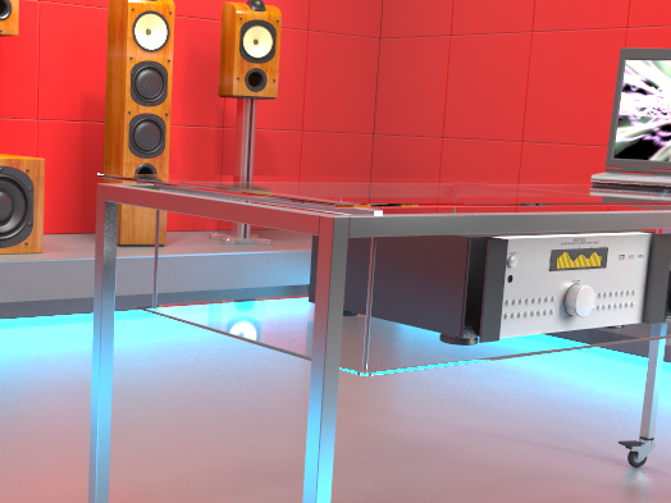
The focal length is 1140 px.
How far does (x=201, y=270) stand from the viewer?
456 centimetres

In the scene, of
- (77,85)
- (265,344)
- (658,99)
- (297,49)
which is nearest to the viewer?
(265,344)

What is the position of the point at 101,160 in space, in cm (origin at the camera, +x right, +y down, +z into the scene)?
(-106, -41, 509)

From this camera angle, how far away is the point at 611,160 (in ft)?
8.26

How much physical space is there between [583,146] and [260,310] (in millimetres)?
3619

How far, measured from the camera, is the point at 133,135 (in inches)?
181

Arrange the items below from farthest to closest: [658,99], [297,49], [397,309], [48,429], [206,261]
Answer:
[297,49], [206,261], [48,429], [658,99], [397,309]

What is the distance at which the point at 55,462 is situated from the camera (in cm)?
250

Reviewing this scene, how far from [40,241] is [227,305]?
257cm

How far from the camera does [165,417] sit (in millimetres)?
2952

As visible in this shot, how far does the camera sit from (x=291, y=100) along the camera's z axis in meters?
5.78

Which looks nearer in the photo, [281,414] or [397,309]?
[397,309]

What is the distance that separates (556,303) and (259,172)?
409 centimetres

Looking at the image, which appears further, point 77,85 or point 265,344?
point 77,85

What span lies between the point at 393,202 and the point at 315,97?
179 inches

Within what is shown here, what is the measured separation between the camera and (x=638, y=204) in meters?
1.72

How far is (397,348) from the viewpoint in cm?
158

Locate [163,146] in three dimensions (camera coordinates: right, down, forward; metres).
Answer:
(-0.71, -0.43, 4.66)

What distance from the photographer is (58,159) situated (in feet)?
16.2

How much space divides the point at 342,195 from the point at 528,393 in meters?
2.18

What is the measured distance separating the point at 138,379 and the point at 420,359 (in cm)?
199

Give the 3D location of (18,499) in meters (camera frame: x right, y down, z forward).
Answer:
(-0.64, 0.50, 2.23)

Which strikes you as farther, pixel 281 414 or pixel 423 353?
pixel 281 414
